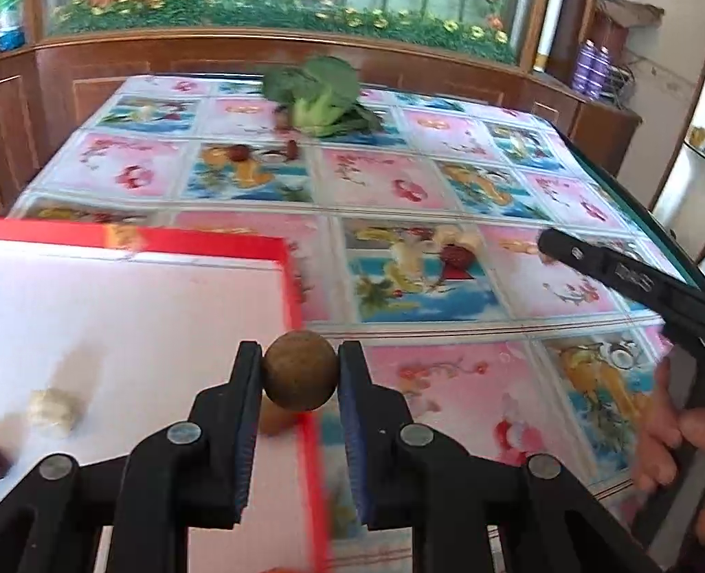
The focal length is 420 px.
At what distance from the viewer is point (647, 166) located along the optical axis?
144.0 cm

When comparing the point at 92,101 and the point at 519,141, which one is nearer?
the point at 519,141

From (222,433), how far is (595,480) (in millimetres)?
257

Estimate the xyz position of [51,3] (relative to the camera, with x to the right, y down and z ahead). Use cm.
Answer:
(-97.2, -93.2, 89.0)

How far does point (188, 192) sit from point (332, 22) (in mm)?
1137

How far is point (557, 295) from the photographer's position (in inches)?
14.36

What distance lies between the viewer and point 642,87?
138.4cm

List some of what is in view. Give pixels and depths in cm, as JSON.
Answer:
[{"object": "red fruit", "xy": [454, 255], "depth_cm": 35.9}, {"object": "green vegetable", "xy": [319, 99], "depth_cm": 48.3}, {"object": "round brown fruit", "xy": [299, 370], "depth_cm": 11.2}, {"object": "red tray", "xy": [109, 236], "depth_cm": 26.9}]

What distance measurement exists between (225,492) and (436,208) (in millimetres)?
398

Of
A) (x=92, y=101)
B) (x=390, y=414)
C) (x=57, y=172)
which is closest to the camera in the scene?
(x=390, y=414)

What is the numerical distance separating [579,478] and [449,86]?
142.9 cm

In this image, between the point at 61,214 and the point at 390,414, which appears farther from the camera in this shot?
the point at 61,214

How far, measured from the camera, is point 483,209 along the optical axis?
451mm

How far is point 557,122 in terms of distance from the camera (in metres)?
1.44

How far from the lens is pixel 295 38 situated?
3.765 feet

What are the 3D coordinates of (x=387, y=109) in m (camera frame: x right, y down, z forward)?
(0.059, -0.273, 0.617)

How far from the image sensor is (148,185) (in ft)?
1.23

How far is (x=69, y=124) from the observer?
3.803 ft
